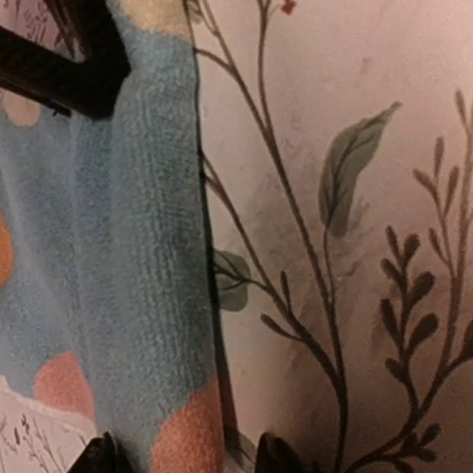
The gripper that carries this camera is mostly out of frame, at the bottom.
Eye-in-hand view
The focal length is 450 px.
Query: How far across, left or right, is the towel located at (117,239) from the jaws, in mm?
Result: 15 mm left
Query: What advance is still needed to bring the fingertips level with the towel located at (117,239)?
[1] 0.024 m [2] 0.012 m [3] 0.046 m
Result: [1]
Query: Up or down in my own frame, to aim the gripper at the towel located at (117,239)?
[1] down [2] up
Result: [2]
